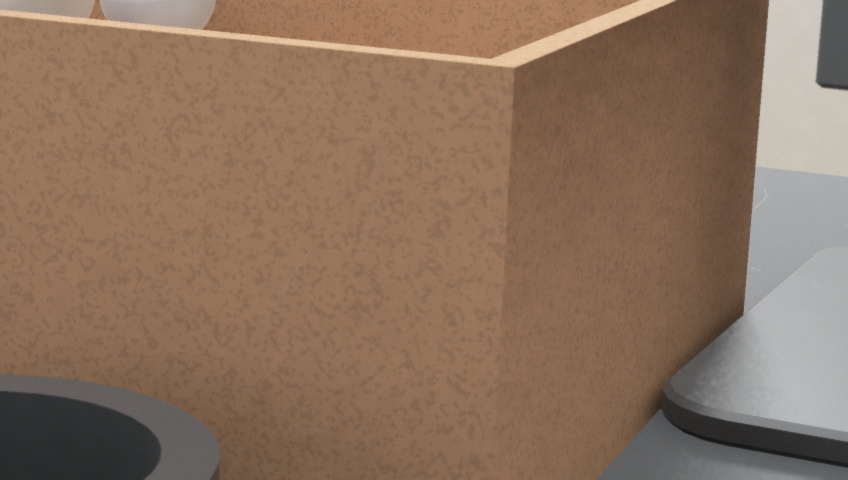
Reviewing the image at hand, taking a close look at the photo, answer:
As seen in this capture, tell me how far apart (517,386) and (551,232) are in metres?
0.037

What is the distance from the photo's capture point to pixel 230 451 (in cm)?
47.2

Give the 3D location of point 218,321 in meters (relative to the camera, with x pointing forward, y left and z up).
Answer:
(0.466, 0.047, -0.019)

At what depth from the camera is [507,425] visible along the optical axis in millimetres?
454

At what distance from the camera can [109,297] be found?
475mm

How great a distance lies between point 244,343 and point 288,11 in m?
0.277

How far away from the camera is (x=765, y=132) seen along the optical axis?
389.7 cm

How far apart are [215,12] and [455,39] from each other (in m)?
0.091

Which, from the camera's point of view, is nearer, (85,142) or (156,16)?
(85,142)

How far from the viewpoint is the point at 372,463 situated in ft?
1.507

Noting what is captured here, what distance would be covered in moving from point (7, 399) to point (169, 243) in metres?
0.055

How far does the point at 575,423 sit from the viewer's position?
50.8 cm

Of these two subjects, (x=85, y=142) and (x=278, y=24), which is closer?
(x=85, y=142)

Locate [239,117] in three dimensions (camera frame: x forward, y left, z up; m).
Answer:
(0.453, 0.041, 0.027)

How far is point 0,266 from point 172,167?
0.054 meters

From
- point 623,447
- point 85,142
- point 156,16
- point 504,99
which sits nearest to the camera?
point 504,99

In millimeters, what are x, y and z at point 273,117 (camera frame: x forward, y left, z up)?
(450, 33, 27)

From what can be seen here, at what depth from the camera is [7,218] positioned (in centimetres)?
48.1

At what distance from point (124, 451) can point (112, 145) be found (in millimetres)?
78

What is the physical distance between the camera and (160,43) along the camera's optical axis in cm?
45.6

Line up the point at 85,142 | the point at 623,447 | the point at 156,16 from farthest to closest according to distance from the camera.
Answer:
1. the point at 156,16
2. the point at 623,447
3. the point at 85,142

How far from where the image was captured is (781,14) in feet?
12.598

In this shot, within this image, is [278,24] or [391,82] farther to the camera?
[278,24]
